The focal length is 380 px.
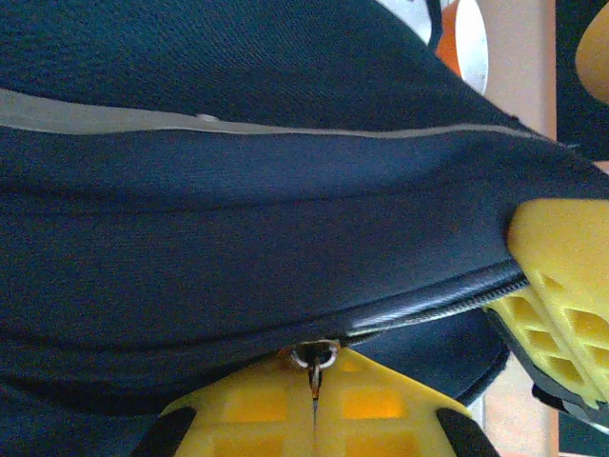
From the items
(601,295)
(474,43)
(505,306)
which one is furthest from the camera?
(474,43)

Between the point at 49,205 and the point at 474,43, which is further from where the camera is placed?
the point at 474,43

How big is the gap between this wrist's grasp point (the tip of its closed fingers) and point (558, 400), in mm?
93

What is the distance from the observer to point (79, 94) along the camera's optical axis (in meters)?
0.08

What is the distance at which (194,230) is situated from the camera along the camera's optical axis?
0.08 meters

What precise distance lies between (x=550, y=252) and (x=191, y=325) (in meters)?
0.09

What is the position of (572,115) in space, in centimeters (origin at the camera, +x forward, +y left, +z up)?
(57.0, -41.3, 17.6)

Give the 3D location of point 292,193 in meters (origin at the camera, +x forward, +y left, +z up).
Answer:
(0.086, 0.002, 0.008)

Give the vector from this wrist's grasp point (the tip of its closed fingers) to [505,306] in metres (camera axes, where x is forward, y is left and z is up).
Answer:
(0.020, -0.060, 0.011)

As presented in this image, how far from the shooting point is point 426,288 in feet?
0.29

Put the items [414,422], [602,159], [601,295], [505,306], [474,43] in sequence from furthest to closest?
[602,159] > [474,43] > [505,306] > [601,295] > [414,422]

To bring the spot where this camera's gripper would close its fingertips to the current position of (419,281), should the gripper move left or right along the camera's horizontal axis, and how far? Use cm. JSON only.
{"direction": "right", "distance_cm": 2.6}

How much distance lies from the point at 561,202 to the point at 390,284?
50mm

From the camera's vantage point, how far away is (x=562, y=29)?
57.1 centimetres

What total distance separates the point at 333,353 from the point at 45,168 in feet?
0.23

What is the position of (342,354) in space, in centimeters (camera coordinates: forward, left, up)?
(8.5, -0.9, -2.8)

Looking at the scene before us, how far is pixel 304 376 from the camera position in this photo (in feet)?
0.24

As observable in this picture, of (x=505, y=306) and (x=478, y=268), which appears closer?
(x=478, y=268)

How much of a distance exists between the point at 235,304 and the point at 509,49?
2.344ft

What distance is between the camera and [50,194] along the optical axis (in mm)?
76

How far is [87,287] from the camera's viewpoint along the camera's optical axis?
73 mm

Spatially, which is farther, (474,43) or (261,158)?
(474,43)

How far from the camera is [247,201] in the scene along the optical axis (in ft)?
0.27

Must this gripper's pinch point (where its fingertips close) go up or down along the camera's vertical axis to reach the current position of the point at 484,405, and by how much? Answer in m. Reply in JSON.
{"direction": "down", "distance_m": 0.282}

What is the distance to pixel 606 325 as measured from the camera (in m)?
0.09

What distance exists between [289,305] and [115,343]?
0.04 m
